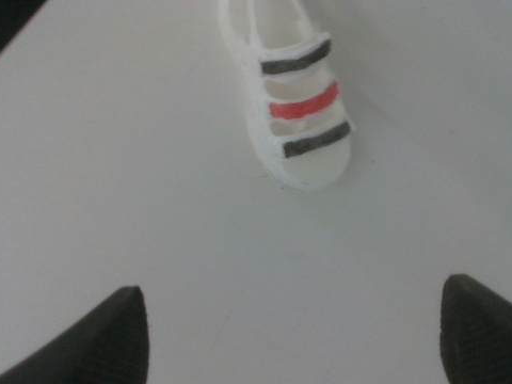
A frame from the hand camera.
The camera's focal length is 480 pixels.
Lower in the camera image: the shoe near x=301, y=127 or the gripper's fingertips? The gripper's fingertips are lower in the camera image.
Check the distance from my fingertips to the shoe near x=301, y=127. The gap is 17.7 centimeters.
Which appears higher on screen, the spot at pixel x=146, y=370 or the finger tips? The finger tips are higher in the picture.
